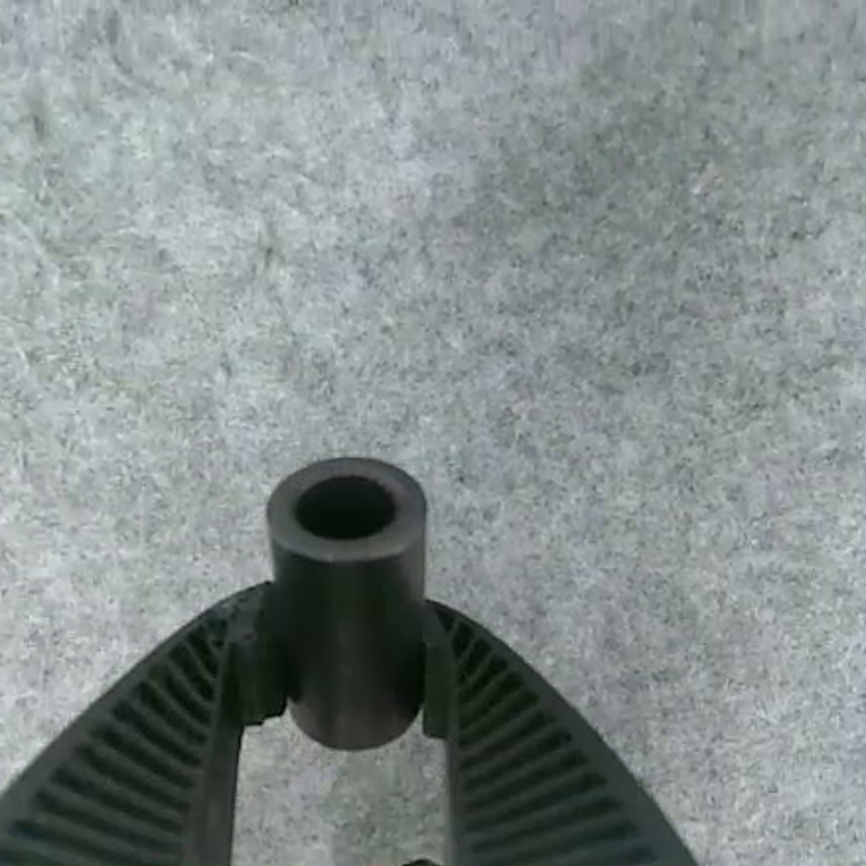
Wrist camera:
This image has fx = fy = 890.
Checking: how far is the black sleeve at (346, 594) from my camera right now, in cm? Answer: 11.2
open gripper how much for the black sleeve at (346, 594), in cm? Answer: 2.0
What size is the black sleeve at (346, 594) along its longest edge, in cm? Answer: 4.4
